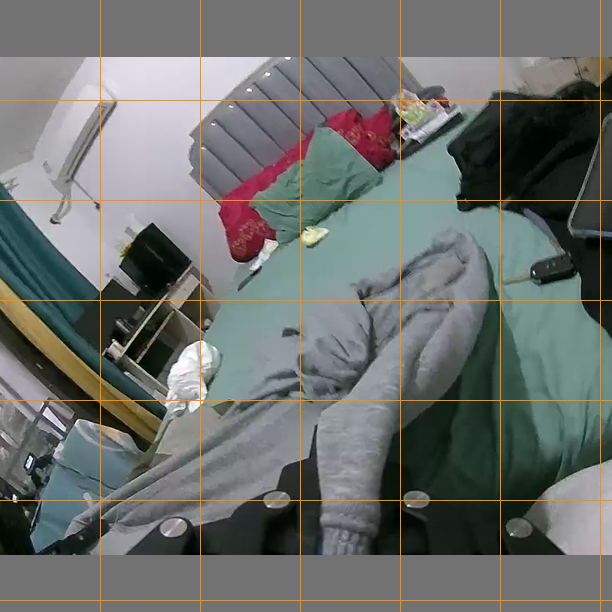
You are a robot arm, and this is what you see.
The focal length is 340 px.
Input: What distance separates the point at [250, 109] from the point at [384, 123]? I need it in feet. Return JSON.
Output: {"value_ft": 3.1}
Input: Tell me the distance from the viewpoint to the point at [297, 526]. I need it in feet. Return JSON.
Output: {"value_ft": 0.2}
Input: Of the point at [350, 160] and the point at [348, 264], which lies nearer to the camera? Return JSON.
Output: {"value": "point at [348, 264]"}
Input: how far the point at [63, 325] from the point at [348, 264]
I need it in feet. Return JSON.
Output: {"value_ft": 6.4}
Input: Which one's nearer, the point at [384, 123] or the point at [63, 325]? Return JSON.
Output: {"value": "point at [384, 123]"}
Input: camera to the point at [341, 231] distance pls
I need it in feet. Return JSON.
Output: {"value_ft": 3.6}
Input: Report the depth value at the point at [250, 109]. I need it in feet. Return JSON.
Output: {"value_ft": 6.1}
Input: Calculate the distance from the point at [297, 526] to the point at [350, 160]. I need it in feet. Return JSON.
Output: {"value_ft": 4.7}
